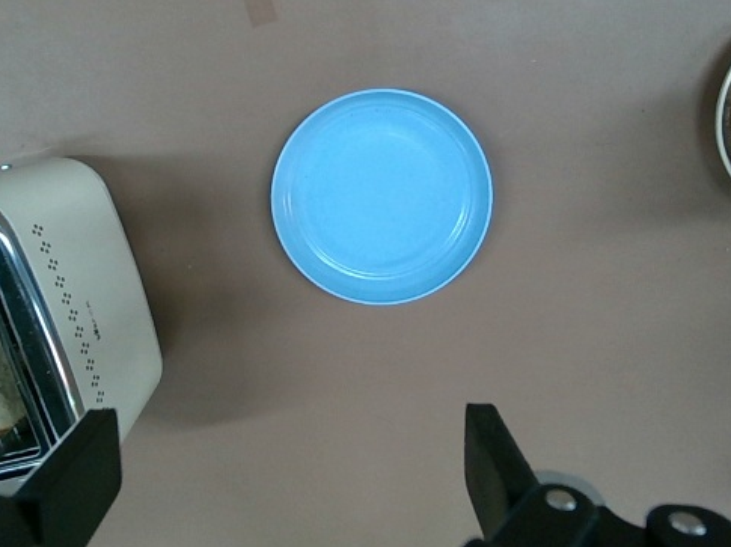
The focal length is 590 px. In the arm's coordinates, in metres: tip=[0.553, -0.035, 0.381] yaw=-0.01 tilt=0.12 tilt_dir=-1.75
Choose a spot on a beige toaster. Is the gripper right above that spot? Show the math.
Beige toaster: at (74, 267)
Where the gripper would land: (330, 178)
Offset right in the image ≈ -0.190 m
Offset up in the image ≈ -0.044 m
Image right, in the arm's axes = (cos(yaw), sin(yaw)) = (cos(-0.01), sin(-0.01)) = (1.000, -0.010)
Image up, in the arm's axes = (-sin(yaw), cos(yaw)) = (0.010, 1.000)
Move = offset right × image right + offset up × image up = -0.190 × (1.000, -0.010) + (-0.044) × (0.010, 1.000) = (-0.190, -0.042) m
Goal = tip + move = (0.553, -0.035) + (-0.190, -0.042) = (0.363, -0.077) m
Length of the move = √((-0.190)² + (-0.042)²) = 0.195 m
Lined up (within 0.02 m)? 0.195 ≥ 0.02, so no
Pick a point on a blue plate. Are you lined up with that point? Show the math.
Blue plate: at (382, 196)
Where the gripper would land: (330, 178)
Offset right in the image ≈ 0.047 m
Offset up in the image ≈ -0.018 m
Image right, in the arm's axes = (cos(yaw), sin(yaw)) = (cos(-0.01), sin(-0.01)) = (1.000, -0.010)
Image up, in the arm's axes = (-sin(yaw), cos(yaw)) = (0.010, 1.000)
Move = offset right × image right + offset up × image up = 0.047 × (1.000, -0.010) + (-0.018) × (0.010, 1.000) = (0.047, -0.018) m
Goal = tip + move = (0.553, -0.035) + (0.047, -0.018) = (0.600, -0.053) m
Length of the move = √(0.047² + (-0.018)²) = 0.050 m
Lined up (within 0.02 m)? 0.050 ≥ 0.02, so no
